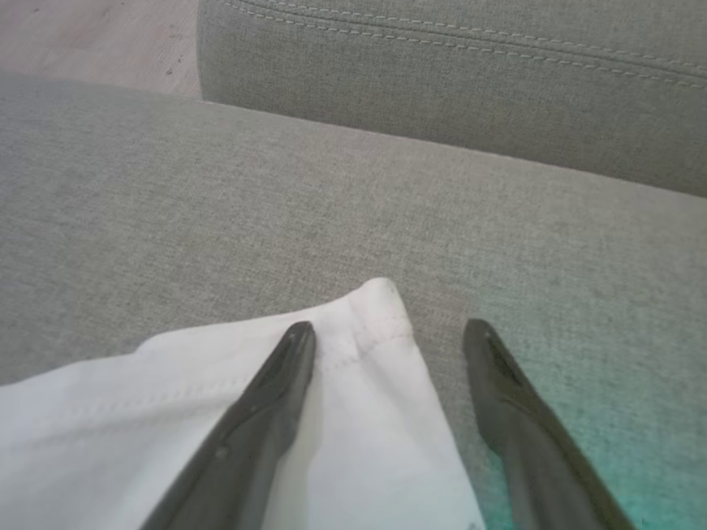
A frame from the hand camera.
**Estimate the camera's range to the spot at (665, 138). A rough figure will do. Spell it out.**
Twenty centimetres

**How far off is the backrest cushion near (553, 81) from whoever took this picture? A rough figure will do. Spell it out.**
Twenty-one centimetres

**Could you estimate how far the spot at (517, 97) is from the camera? A rough figure will do. Spell it out.**
Twenty-two centimetres

**Now find how far the backrest cushion near (553, 81) is from the spot at (691, 70). A rough figure will do. Spell it out.**
Six centimetres

**From this vantage point, how far off is the spot at (203, 475)? A rough figure will do. Spell it out.**
Six centimetres

**How far apart are the spot at (203, 475) and the spot at (546, 109) in real space, point to point? A rough figure will do. Spell it out.**
Twenty-four centimetres

